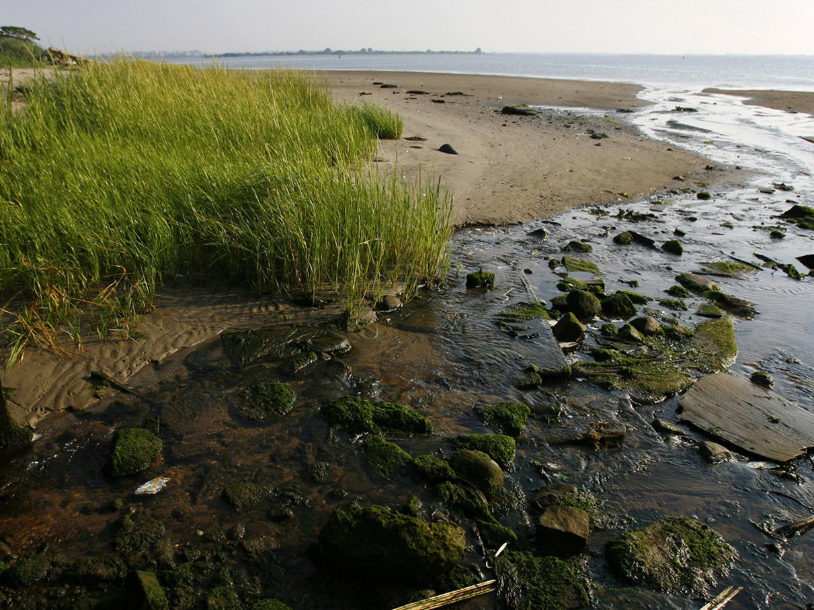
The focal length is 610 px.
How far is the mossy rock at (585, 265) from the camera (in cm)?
544.9
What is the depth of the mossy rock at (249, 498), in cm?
257.6
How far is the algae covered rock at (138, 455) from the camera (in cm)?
278.3
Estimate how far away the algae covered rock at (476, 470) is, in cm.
269.1
